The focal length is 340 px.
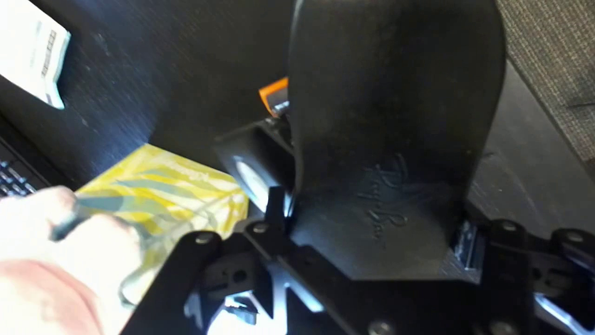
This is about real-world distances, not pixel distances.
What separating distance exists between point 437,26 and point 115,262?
0.20 m

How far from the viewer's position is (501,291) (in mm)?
81

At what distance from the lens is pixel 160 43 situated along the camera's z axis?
0.26 m

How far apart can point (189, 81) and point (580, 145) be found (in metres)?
0.27

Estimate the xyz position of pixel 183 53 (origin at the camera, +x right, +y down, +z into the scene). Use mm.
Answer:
(-88, -87, 259)

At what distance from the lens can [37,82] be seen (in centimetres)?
32.0

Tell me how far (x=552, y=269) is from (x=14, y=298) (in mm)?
235

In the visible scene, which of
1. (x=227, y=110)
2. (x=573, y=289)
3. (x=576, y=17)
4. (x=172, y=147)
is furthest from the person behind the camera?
(x=172, y=147)

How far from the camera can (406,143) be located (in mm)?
123

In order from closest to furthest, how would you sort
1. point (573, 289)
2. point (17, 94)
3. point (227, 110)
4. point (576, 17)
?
point (573, 289) < point (576, 17) < point (227, 110) < point (17, 94)

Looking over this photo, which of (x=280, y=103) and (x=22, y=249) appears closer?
(x=22, y=249)

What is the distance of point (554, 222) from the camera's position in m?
0.23

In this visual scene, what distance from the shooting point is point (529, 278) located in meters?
0.09

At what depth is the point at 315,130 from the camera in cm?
12.4

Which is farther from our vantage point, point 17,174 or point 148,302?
point 17,174

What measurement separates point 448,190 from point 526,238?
0.096 feet

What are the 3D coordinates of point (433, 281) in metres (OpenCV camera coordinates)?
(0.038, 0.032, 0.096)

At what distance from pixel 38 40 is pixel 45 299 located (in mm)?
230

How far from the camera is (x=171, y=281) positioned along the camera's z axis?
0.09 metres

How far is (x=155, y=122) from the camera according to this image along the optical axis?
309mm

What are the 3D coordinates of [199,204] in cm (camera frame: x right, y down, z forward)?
(-7.9, 2.9, 26.7)

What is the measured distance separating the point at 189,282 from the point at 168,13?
21.8 cm

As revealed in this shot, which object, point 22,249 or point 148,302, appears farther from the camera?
point 22,249
